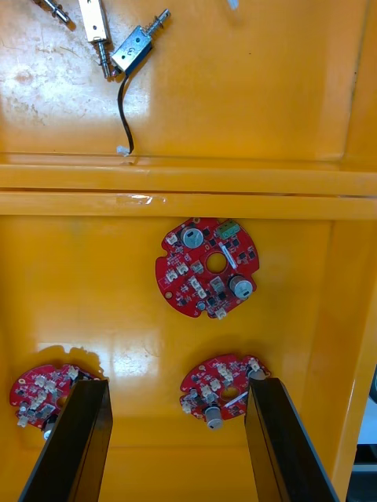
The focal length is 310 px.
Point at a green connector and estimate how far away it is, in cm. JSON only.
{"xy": [228, 229], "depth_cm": 25.4}
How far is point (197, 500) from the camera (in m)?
0.30
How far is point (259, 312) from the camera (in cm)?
29.3
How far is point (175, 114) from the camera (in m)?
0.24
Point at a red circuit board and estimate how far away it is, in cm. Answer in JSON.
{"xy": [35, 396], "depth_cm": 29.7}
